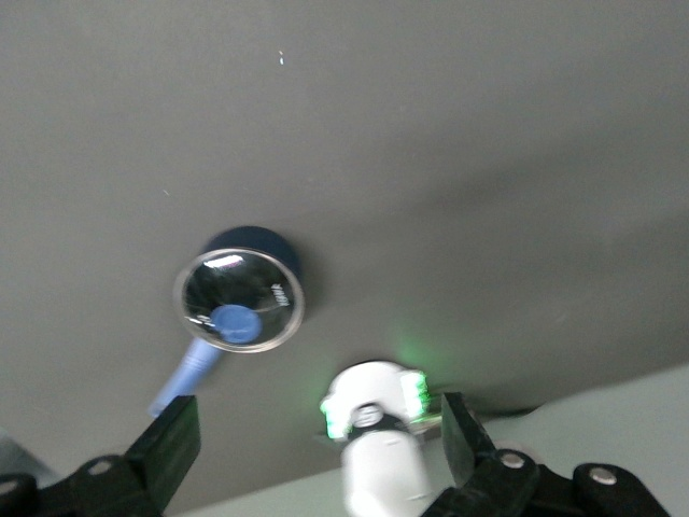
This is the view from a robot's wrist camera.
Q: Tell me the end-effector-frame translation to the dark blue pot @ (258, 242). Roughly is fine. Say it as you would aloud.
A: left by one hundred fifteen millimetres; up by fifty-three millimetres; forward by four hundred twenty-three millimetres
